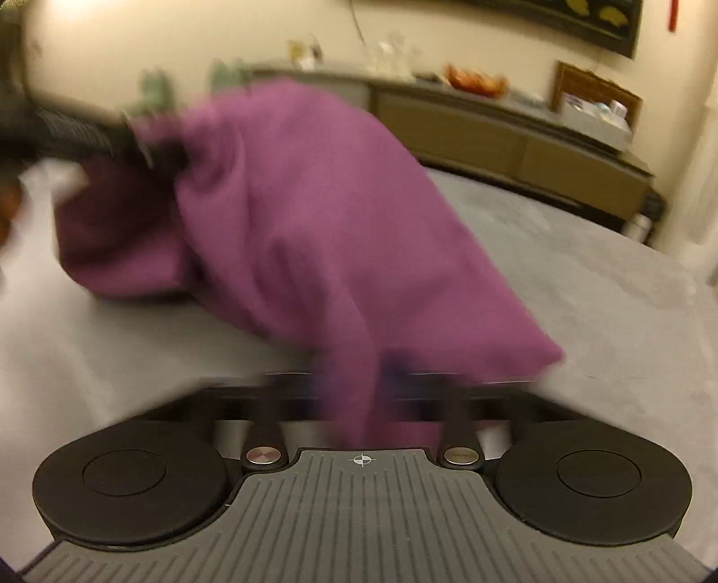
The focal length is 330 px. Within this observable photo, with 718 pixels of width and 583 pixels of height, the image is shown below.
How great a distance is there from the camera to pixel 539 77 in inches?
44.57

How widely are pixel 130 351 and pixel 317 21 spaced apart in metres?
1.734

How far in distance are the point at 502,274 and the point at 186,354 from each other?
221 mm

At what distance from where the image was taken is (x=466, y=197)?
324mm

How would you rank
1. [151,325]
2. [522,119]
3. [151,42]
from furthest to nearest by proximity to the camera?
[151,42] > [522,119] > [151,325]

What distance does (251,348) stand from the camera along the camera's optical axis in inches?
7.12

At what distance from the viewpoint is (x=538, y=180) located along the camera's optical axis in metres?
1.084

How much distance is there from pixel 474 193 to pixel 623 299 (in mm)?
184

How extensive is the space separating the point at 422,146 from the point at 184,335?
3.879 feet

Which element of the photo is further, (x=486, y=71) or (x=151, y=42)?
(x=151, y=42)

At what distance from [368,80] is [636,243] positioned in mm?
1127

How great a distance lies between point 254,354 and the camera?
17.9 cm

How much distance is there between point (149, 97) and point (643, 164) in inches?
109.69

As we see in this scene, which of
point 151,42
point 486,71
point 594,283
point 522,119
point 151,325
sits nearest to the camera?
point 151,325

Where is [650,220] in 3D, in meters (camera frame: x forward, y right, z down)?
(1.053, 1.230, -0.285)

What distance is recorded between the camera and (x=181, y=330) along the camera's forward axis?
185 millimetres

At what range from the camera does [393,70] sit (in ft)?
3.760

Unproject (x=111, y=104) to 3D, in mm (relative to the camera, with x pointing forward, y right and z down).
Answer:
(1920, -2167, -1545)

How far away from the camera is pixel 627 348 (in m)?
0.188

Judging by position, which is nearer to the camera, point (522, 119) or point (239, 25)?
point (522, 119)

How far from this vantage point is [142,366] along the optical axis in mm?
163

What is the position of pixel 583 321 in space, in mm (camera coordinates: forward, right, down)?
(206, 156, 25)

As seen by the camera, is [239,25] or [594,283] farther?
[239,25]
